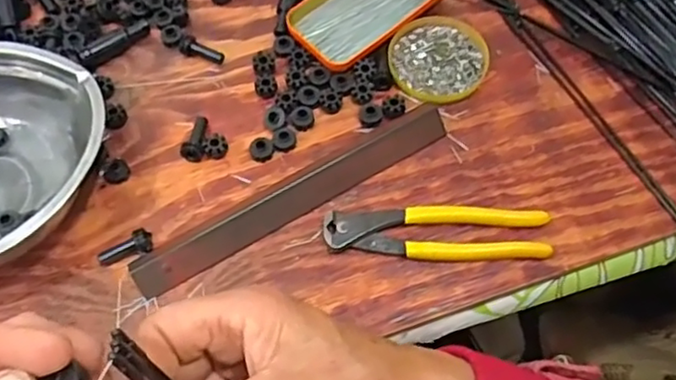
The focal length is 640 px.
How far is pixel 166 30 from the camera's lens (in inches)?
22.40

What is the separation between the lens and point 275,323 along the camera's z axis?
0.261m

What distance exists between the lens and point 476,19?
22.31 inches

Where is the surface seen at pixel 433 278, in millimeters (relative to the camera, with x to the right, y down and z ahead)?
(71, 65, 467)

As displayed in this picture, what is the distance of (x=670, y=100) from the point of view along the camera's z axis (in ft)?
1.736

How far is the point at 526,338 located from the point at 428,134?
801mm

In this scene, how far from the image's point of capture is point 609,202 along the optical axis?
1.616 ft

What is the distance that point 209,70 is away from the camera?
556mm

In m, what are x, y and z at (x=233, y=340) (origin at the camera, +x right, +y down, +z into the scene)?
(-0.043, 0.062, 0.262)

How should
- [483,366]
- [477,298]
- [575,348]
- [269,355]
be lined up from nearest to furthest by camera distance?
1. [269,355]
2. [483,366]
3. [477,298]
4. [575,348]

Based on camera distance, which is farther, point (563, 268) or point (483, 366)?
point (563, 268)

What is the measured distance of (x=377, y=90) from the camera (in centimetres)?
53.3

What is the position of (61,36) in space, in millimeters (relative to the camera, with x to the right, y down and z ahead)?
(-246, -136, 564)

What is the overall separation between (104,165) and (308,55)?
0.632ft

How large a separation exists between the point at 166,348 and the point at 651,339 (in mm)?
983

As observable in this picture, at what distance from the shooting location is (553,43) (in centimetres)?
56.3

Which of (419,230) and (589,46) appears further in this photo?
(589,46)

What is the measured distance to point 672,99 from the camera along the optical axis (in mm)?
529

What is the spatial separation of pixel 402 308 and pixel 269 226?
0.117 m

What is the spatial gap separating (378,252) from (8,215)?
11.12 inches

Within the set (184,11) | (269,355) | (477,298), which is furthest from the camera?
(184,11)

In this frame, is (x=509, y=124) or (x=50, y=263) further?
(x=509, y=124)

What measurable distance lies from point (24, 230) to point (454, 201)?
306mm
